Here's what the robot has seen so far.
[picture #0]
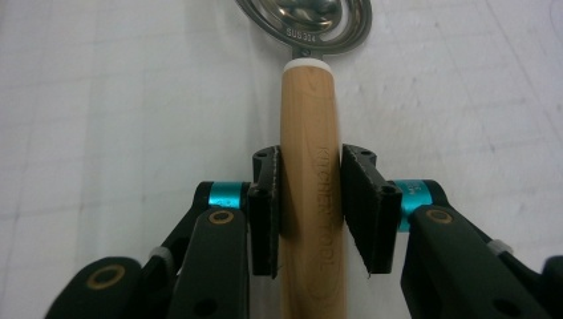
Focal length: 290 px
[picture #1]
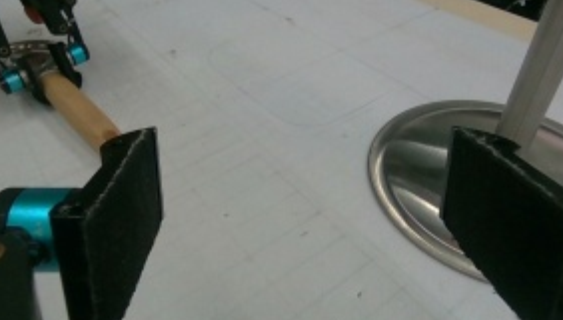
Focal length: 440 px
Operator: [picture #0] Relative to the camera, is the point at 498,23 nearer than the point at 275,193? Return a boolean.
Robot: false
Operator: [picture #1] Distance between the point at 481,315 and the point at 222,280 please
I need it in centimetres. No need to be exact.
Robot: 12
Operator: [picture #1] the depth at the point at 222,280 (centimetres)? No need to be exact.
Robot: 21
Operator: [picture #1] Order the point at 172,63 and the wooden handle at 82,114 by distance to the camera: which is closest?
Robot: wooden handle at 82,114
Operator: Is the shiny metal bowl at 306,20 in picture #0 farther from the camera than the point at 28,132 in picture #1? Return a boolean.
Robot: false
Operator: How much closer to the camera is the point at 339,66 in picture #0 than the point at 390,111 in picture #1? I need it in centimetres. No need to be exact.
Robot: 17
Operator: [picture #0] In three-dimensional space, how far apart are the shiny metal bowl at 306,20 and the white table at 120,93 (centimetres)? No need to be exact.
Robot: 9
